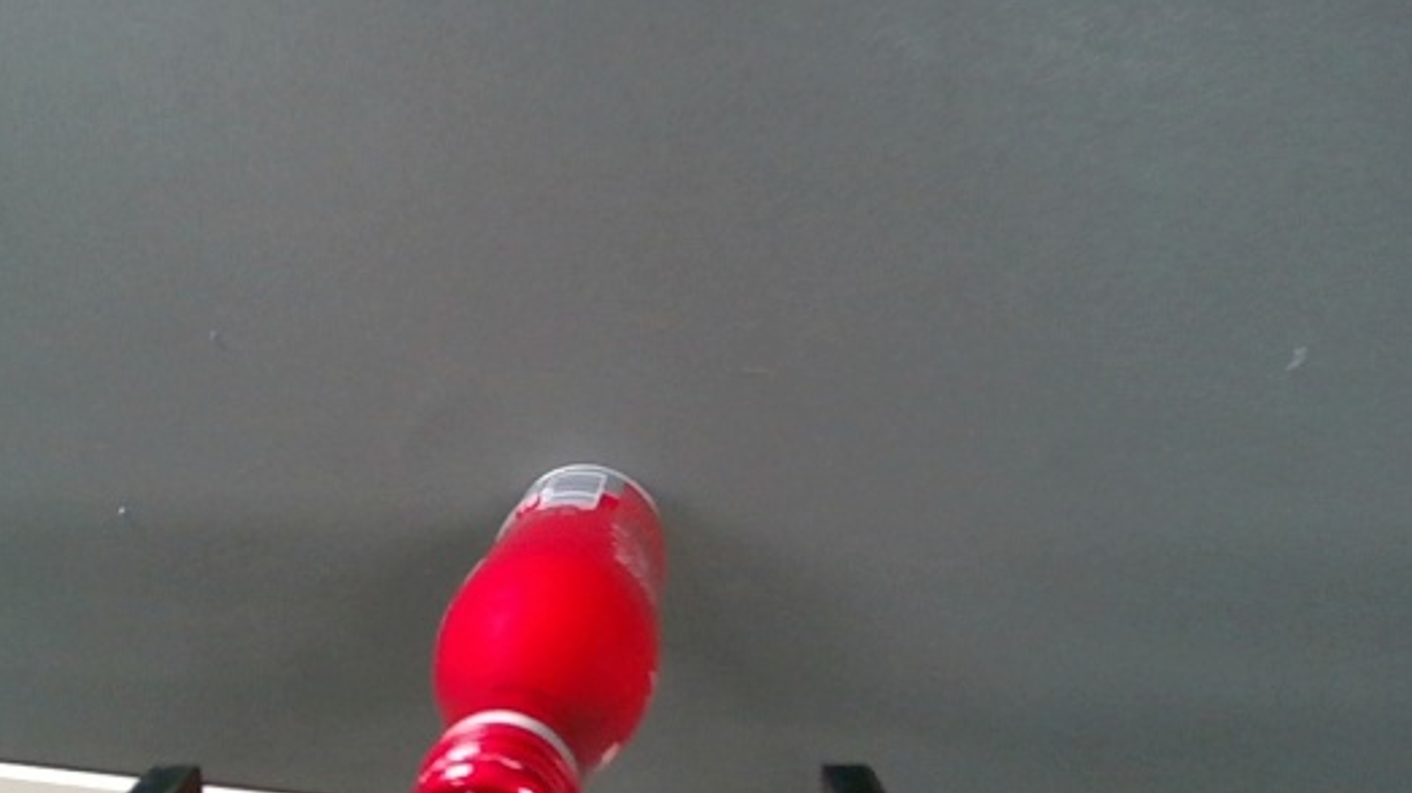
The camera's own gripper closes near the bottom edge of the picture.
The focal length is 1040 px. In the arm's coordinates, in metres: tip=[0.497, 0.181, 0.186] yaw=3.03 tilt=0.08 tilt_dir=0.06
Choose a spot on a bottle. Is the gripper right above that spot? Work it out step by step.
Bottle: at (544, 654)
Where the gripper would land: (528, 691)
Error right in the picture ≈ 0.000 m
Error up in the picture ≈ 0.000 m
Picture right, in the arm's axes = (cos(yaw), sin(yaw)) = (cos(3.03), sin(3.03)) = (-0.994, 0.111)
Picture up, in the arm's axes = (-sin(yaw), cos(yaw)) = (-0.111, -0.994)
Move = error right · picture right + error up · picture up = 0.000 · (-0.994, 0.111) + 0.000 · (-0.111, -0.994) = (0.000, 0.000) m
New position = tip + move = (0.497, 0.181) + (0.000, 0.000) = (0.497, 0.181) m
Distance to move = √(0.000² + 0.000²) = 0.000 m
Lined up (within 0.02 m)? 0.000 < 0.02, so yes
